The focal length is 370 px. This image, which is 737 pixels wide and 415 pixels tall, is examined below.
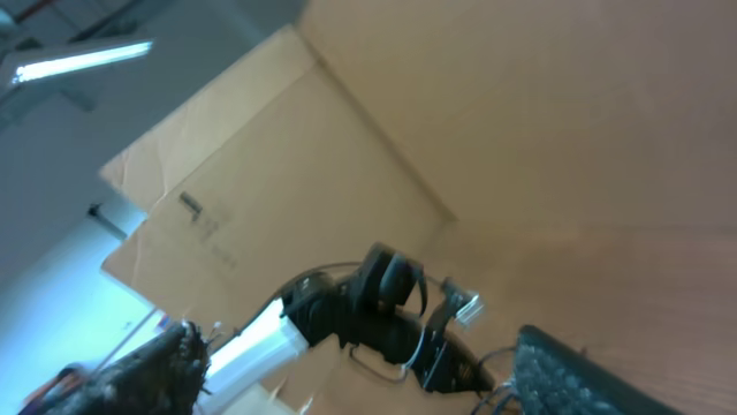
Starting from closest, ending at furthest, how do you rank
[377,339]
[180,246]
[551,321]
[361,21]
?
1. [377,339]
2. [551,321]
3. [361,21]
4. [180,246]

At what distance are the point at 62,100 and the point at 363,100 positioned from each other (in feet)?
11.950

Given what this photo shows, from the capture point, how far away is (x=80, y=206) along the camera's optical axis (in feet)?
11.016

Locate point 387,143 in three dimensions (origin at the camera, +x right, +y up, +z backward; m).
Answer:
(0.066, 0.186, -1.120)

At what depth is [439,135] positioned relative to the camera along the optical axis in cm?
91.4

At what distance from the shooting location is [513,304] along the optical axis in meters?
0.798

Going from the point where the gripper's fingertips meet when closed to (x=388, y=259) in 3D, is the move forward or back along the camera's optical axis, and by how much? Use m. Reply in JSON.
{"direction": "forward", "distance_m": 0.369}

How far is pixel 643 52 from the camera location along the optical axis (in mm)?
482

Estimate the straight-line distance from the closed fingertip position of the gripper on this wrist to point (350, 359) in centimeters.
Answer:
106.2

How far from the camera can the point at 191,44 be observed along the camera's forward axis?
3.730 metres

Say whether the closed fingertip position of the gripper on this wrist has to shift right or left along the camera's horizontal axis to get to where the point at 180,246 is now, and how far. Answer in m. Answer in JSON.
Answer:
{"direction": "left", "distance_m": 0.453}

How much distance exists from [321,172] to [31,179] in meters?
3.537

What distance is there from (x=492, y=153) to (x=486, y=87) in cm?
17.7

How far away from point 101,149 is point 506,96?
152.45 inches

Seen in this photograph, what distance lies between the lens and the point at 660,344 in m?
0.545

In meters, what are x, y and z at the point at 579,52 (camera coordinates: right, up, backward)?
(0.311, 0.222, -0.538)

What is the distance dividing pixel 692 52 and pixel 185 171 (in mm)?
980

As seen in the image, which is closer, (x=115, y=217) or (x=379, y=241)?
(x=379, y=241)

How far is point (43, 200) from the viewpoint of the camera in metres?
3.263

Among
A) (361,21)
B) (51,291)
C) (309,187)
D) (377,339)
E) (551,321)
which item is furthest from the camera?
(51,291)

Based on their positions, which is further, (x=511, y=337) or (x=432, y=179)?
(x=432, y=179)

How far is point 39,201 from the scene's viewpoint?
10.671 feet

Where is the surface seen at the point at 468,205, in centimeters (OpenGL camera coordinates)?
(29.4, 0.0, -107.1)

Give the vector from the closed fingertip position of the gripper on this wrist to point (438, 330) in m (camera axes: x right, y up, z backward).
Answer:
(0.091, -0.121, -0.371)

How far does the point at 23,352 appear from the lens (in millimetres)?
3166

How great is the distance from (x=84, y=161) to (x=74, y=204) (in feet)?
1.304

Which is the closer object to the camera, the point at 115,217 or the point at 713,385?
the point at 713,385
